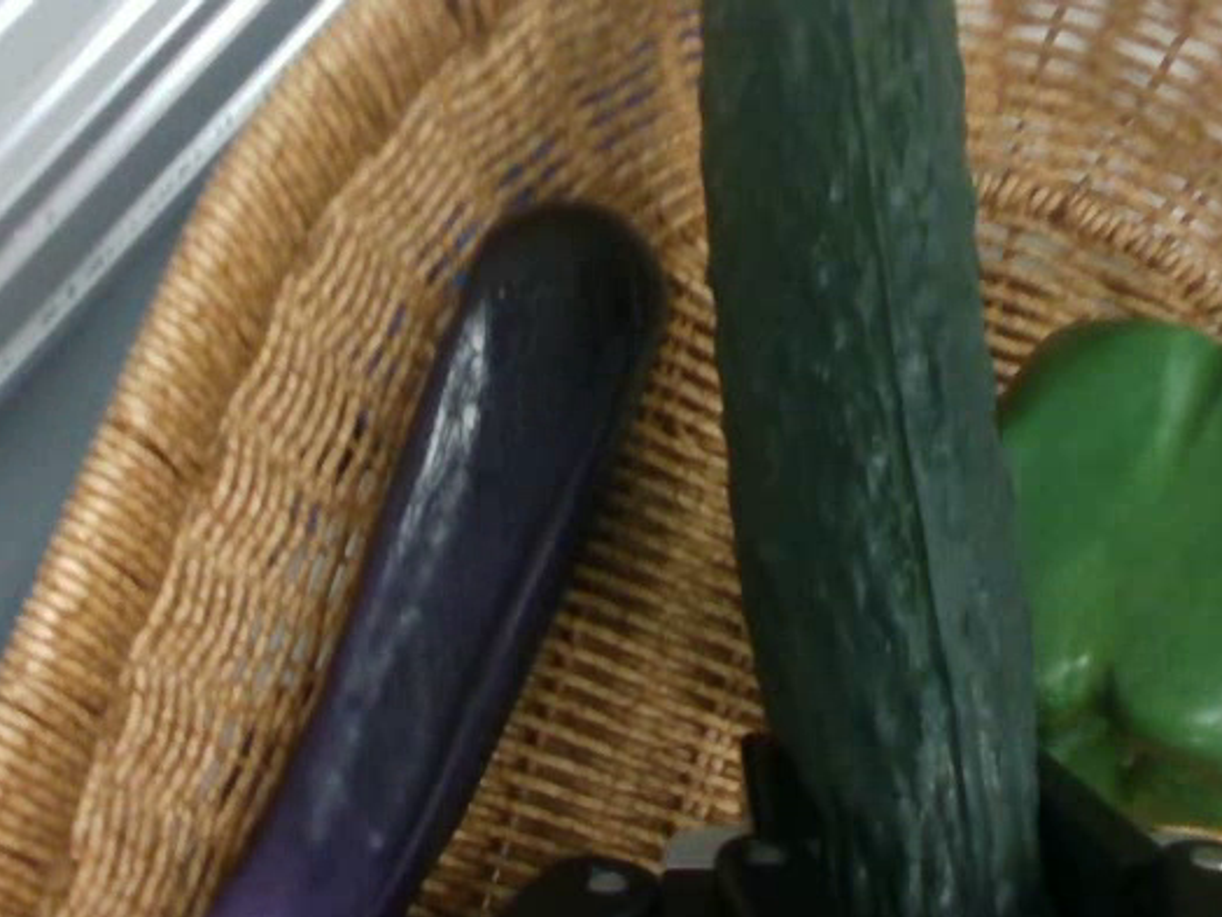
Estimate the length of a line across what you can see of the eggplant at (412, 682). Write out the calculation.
Real size ≈ 3.1 cm
Edges: (337, 651), (505, 721)
Size in the image = sqrt((505 - 337)^2 + (721 - 651)^2) = 182 px
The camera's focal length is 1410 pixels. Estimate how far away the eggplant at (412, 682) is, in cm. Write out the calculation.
Distance from the camera = focal length * real size / size in the image = 1410 * 3.1 / 182 = 24.0 cm
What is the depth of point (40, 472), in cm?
42.0
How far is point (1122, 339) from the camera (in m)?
0.222
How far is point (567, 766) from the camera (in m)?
0.264
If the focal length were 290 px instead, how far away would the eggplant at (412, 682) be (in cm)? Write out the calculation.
Distance from the camera = focal length * real size / size in the image = 290 * 3.1 / 182 = 4.9 cm
